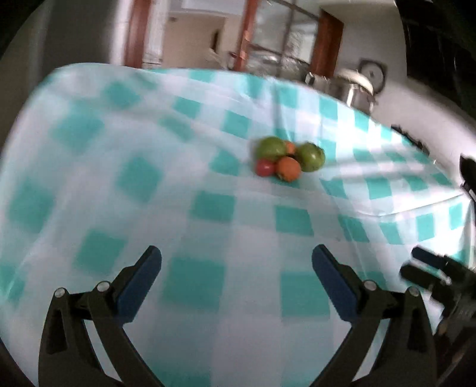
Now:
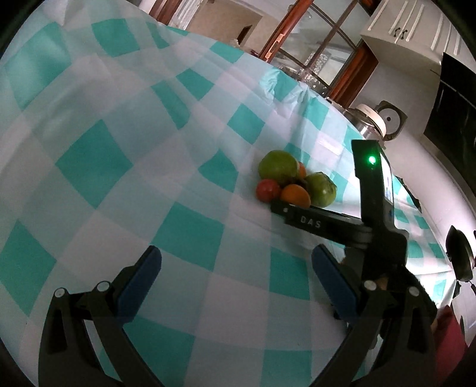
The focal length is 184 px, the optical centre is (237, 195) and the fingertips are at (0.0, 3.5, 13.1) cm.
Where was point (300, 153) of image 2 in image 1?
[285, 132]
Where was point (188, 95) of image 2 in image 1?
[185, 118]
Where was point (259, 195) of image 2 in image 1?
[259, 173]
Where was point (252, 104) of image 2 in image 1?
[235, 108]
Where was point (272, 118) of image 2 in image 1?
[254, 112]
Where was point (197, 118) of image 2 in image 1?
[196, 132]
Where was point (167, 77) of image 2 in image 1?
[165, 111]
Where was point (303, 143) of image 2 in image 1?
[285, 124]
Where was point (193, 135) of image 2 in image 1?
[197, 145]
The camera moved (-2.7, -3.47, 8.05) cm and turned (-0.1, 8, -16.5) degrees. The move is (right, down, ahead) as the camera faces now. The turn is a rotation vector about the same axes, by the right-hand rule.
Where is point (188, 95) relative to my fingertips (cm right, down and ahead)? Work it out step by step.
Match in image 1: (185, 118)
Lens distortion: too large to triangulate
Depth ≈ 22.8 cm
Right of the camera ≈ -7.0 cm
Down from the camera ≈ -14.3 cm
From the fingertips = (right, down, depth) - fingertips = (-7.0, -14.3, 22.8) - (0.0, 3.5, 13.1) = (-7.0, -17.8, 9.7) cm
Would closing now pinch that exact spot? no
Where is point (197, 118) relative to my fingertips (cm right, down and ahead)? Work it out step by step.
Match in image 1: (196, 132)
Lens distortion: small
Corrected for the turn = (196, 132) rotated by (0.1, -8, 16.5) degrees = (189, 116)
Shift in x = 189 - 197 = -8 px, too small to triangulate
Depth ≈ 21.7 cm
Right of the camera ≈ -5.1 cm
Down from the camera ≈ -9.9 cm
From the fingertips = (right, down, depth) - fingertips = (-5.1, -9.9, 21.7) - (0.0, 3.5, 13.1) = (-5.1, -13.4, 8.6) cm
Would closing now pinch that exact spot? no
